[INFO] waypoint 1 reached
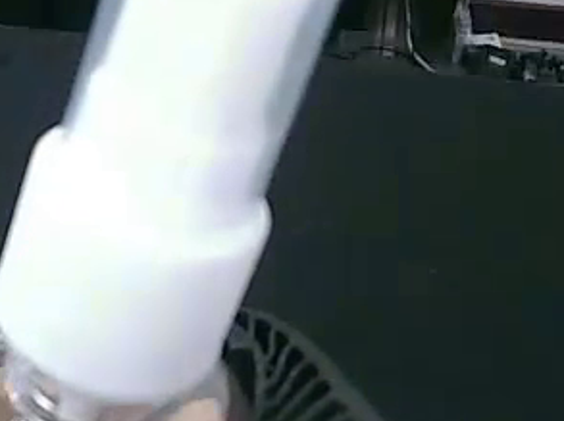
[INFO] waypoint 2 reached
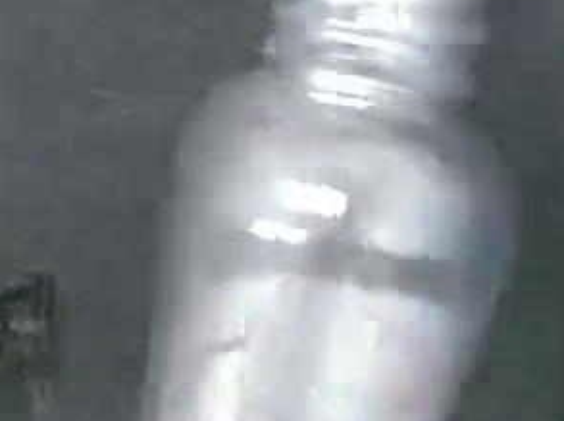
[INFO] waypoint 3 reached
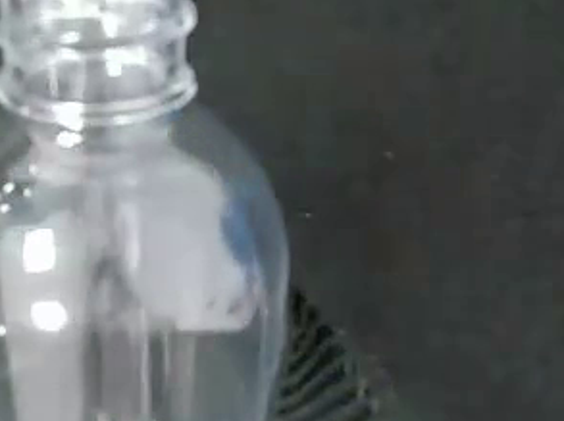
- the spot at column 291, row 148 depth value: 6 inches.
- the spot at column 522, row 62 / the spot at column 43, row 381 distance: 4 inches.
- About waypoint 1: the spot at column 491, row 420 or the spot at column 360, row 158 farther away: The spot at column 360, row 158.
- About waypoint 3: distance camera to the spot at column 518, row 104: 7 inches.
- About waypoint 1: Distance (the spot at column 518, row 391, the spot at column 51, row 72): 8 inches.
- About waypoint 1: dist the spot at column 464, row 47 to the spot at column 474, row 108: 49 inches.
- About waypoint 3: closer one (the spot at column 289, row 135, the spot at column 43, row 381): The spot at column 43, row 381.
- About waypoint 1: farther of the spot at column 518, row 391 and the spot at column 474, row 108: The spot at column 474, row 108.
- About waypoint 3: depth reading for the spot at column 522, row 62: 6 inches.
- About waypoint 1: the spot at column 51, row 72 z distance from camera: 14 inches.
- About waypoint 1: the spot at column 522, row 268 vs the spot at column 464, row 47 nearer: The spot at column 522, row 268.
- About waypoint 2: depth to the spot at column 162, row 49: 6 inches.
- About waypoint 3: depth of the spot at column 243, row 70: 6 inches.
